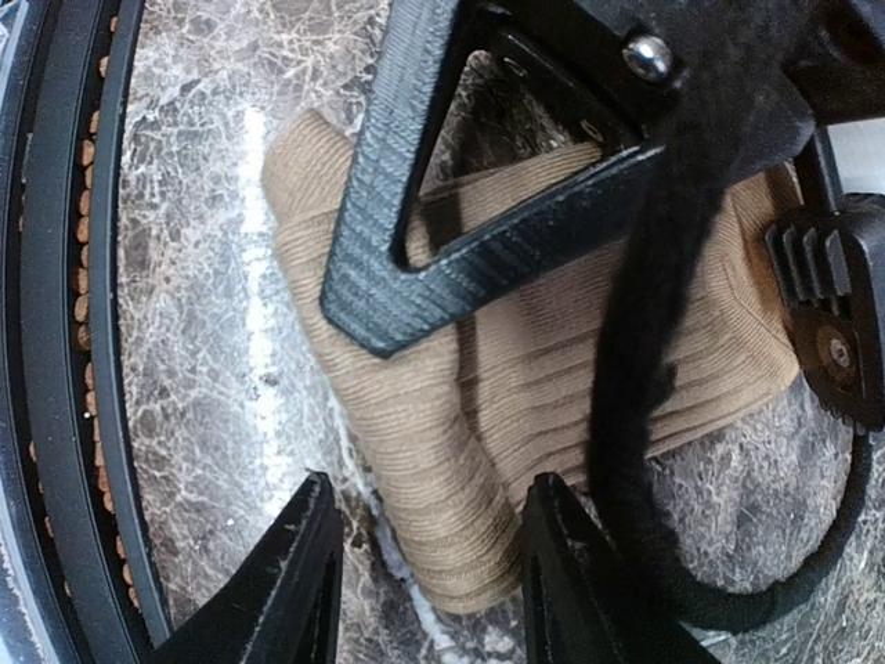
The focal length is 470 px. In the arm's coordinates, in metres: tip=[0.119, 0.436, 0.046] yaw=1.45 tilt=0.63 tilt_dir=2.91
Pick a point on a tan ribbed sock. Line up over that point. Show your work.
Tan ribbed sock: pixel (480, 408)
Going straight down, the gripper lands at: (433, 496)
Offset right in the picture: about 0.012 m
Offset up in the picture: about 0.015 m
Picture right, in the arm's axes = (cos(yaw), sin(yaw)) = (cos(1.45), sin(1.45)) = (0.121, 0.993)
Picture up, in the arm's axes = (-sin(yaw), cos(yaw)) = (-0.993, 0.121)
Move = offset right * picture right + offset up * picture up = 0.012 * (0.121, 0.993) + 0.015 * (-0.993, 0.121) = (-0.013, 0.014) m
Goal = tip + move = (0.119, 0.436) + (-0.013, 0.014) = (0.106, 0.450) m
Distance to move = sqrt((-0.013)^2 + 0.014^2) = 0.019 m
Already lined up (within 0.02 m)? 0.019 < 0.02, so yes
